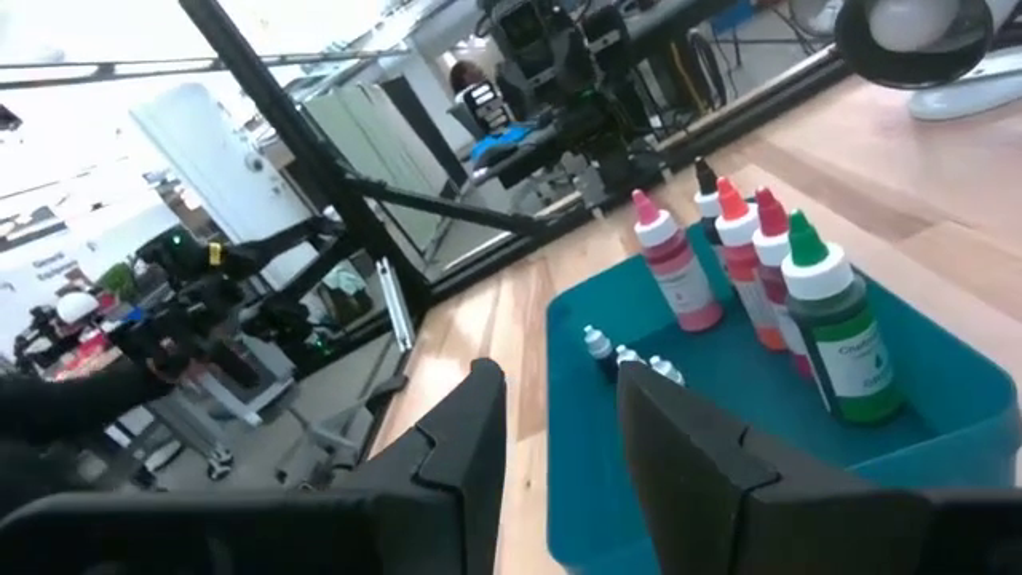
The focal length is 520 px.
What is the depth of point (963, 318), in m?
0.29
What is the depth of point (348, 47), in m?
4.25
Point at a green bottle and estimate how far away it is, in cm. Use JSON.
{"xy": [827, 304], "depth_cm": 23.4}
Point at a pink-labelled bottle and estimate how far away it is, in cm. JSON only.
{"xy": [673, 261], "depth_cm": 37.6}
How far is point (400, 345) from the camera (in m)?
0.74
